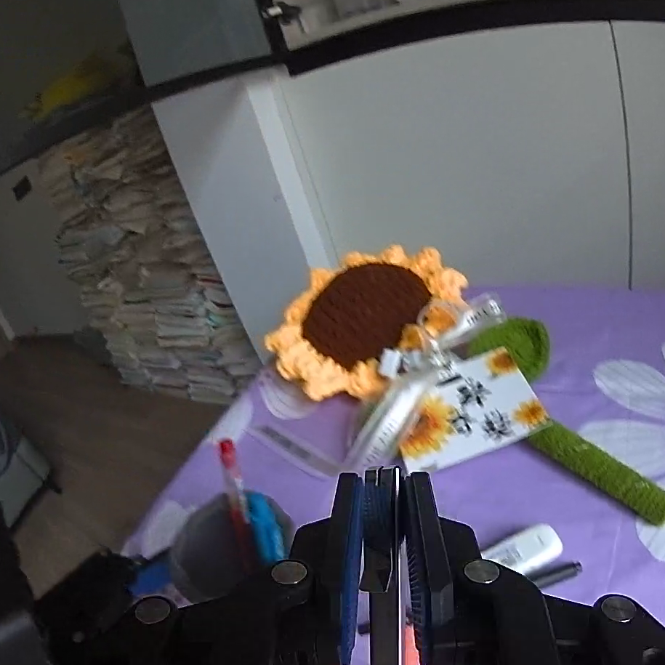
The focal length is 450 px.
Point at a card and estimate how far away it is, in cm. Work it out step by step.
Position in the image: (482, 405)
Opposite edges: (412, 428), (529, 385)
Size in the image = sqrt((529 - 412)^2 + (428 - 385)^2) = 125 px
Physical size: about 9.4 cm
Distance = focal length * physical size / size in the image = 450 * 9.4 / 125 = 33.8 cm
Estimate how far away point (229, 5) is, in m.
0.485
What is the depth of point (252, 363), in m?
1.148
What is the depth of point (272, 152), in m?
0.653
